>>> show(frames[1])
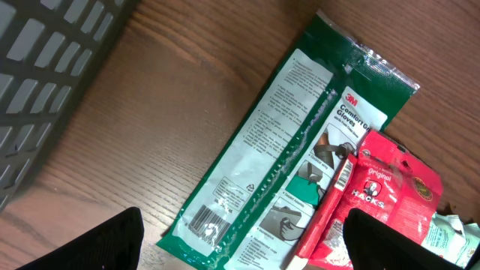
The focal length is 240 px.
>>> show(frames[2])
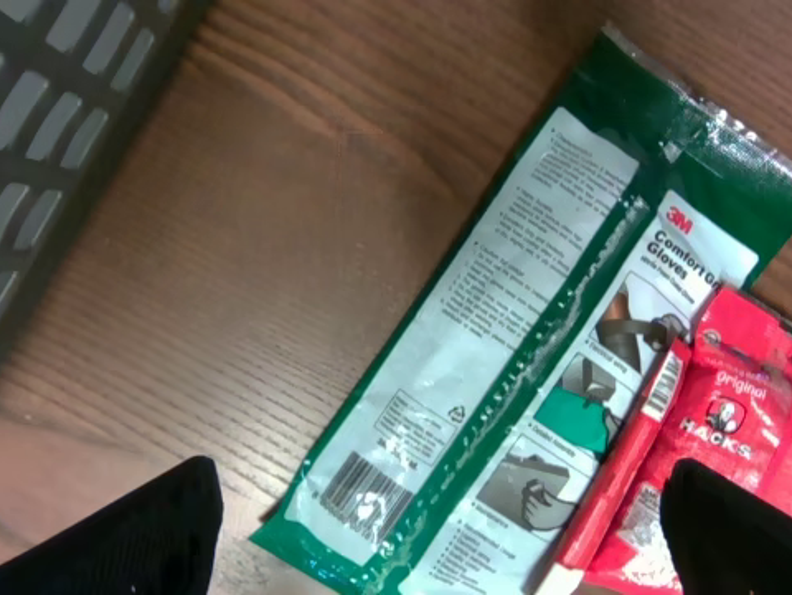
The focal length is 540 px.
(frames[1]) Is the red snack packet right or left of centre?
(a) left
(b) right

b

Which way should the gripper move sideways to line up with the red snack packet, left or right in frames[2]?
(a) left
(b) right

b

